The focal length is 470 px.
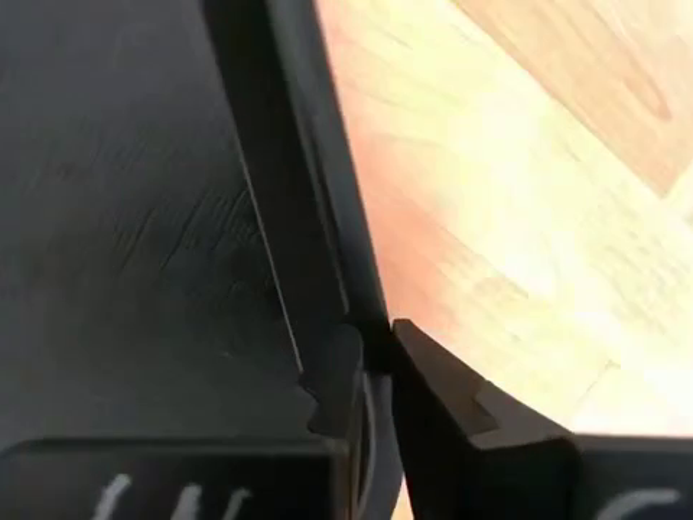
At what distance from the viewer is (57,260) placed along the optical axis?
110mm

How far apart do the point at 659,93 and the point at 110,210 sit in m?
0.146

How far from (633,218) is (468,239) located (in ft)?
0.163

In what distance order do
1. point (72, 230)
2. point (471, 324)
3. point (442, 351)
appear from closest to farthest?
point (442, 351) < point (72, 230) < point (471, 324)

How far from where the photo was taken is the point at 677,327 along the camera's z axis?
148 mm

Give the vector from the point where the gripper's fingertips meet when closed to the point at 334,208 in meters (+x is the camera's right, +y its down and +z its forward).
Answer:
(-0.008, -0.032, 0.009)

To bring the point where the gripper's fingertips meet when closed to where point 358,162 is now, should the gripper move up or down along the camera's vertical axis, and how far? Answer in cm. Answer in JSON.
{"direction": "up", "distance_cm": 4.3}

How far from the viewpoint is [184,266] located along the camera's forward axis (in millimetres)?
115

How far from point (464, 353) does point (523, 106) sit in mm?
68

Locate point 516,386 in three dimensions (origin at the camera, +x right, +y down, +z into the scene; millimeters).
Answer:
(50, 38, 141)

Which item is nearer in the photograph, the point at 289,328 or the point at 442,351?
the point at 442,351

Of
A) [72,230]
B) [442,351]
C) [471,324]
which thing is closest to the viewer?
[442,351]

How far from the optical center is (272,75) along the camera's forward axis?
0.362 ft

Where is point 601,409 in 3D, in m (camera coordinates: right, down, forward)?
(0.080, 0.047, 0.150)

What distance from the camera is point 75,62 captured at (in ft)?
0.336

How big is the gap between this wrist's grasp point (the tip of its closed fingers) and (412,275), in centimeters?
2.6

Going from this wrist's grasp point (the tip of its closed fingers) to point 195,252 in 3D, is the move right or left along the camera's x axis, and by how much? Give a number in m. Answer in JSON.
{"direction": "left", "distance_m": 0.043}

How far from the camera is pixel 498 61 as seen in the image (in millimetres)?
118

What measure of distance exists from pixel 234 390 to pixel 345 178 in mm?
63

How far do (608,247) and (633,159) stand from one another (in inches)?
0.98

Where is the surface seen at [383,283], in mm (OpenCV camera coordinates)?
(10, 6, 126)

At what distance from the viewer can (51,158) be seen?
0.106 meters

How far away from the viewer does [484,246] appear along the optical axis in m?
0.129

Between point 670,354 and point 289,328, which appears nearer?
point 289,328

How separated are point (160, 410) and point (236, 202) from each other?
58mm

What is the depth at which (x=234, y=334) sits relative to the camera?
120 mm

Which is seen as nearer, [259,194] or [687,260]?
[259,194]
